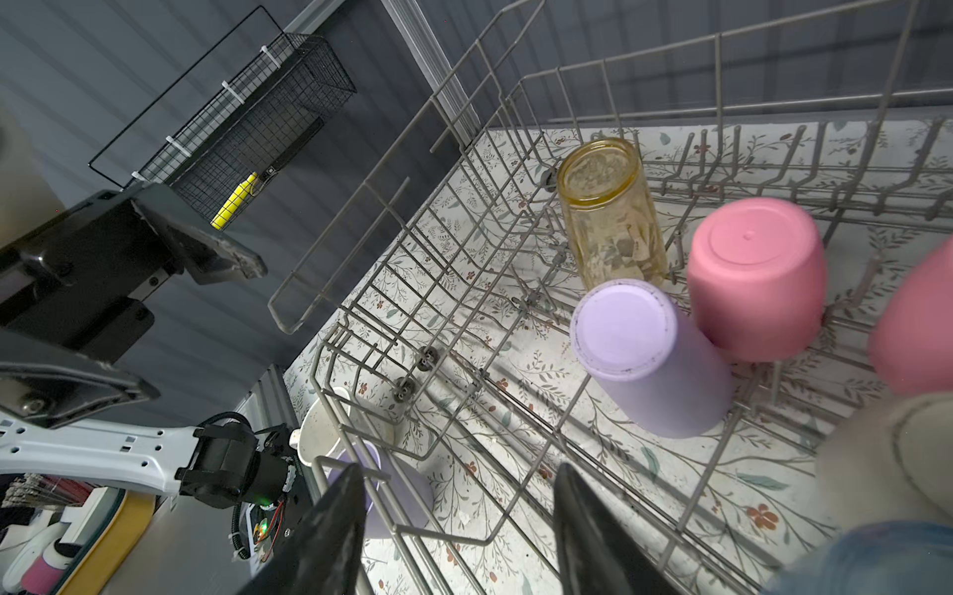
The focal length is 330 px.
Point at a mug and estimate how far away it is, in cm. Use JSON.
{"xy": [756, 259], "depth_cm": 19.8}
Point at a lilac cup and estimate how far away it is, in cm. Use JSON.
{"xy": [646, 354], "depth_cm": 18.1}
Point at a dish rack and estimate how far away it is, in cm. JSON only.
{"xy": [524, 407], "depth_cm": 34.7}
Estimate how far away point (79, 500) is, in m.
0.736
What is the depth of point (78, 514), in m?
0.642
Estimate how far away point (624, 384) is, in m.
0.189
